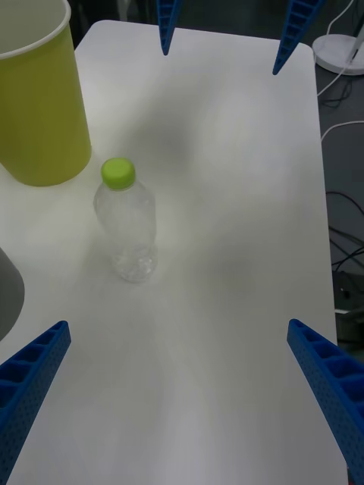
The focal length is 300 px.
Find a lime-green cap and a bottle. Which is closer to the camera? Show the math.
Lime-green cap: at (115, 174), depth ≈ 26.9 cm
Bottle: at (128, 214), depth ≈ 29.7 cm
Comparison: 26.9 < 29.7
Closer to the camera: lime-green cap
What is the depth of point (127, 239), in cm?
32.7
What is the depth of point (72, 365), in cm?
37.6
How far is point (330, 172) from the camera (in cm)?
160.4
